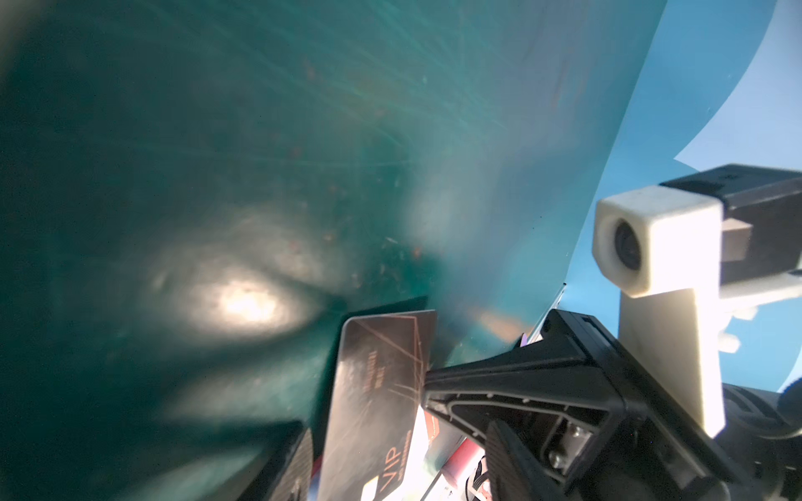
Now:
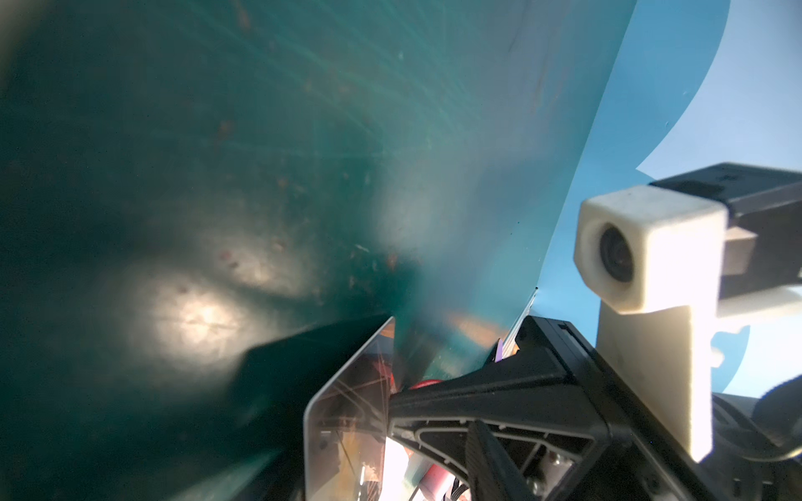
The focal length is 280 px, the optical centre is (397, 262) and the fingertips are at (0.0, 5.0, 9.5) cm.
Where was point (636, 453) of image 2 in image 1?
[651, 427]
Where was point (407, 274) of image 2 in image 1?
[429, 264]
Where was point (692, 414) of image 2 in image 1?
[703, 390]
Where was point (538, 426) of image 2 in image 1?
[559, 399]
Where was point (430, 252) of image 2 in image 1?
[452, 246]
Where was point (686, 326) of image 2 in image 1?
[691, 307]
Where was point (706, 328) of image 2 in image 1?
[710, 309]
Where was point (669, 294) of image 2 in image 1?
[674, 277]
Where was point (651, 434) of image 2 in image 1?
[668, 412]
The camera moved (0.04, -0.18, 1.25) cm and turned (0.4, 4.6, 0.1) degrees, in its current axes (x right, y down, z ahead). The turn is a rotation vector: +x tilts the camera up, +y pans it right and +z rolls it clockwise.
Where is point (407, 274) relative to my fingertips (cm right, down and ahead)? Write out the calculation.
Match in image 1: (429, 264)
Lens distortion: small
With the camera's turn undone = (429, 264) rotated by (-0.4, -4.6, -0.1) degrees = (406, 266)
Shift in y = 266 - 274 = -8 px, too small to triangulate
Depth by eye ~ 9.5 cm
Right of the camera = (x - centre x) * depth / focal length = (407 - 397) * 9.5 / 280 = 0.3 cm
Down from the camera = (y - centre y) * depth / focal length = (274 - 262) * 9.5 / 280 = 0.4 cm
From the fingertips = (right, down, depth) - fingertips = (0.3, 0.4, 9.5) - (0.0, 5.0, 9.5) = (0.3, -4.6, 0.0) cm
Between the fingers? no
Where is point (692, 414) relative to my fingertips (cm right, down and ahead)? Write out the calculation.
Match in image 1: (703, 390)
Lens distortion: small
With the camera's turn undone = (703, 390) rotated by (-0.4, -4.6, -0.1) degrees = (659, 382)
Shift in x = 659 - 692 = -33 px
Pixels from centre = 659 - 397 = 262 px
Depth = (focal length * move right - pixels from centre * move ahead) / shift = (280 * 0.04 - 262 * 1.25) / (-33) = (11.2 - 327.5) / (-33) = -316.3 / (-33) = 9.6 cm
Right of the camera ~ 10.2 cm
Down from the camera ~ 4.9 cm
From the fingertips = (right, down, depth) - fingertips = (10.2, 4.9, 9.6) - (0.0, 5.0, 9.5) = (10.2, -0.1, 0.1) cm
Between the fingers? no
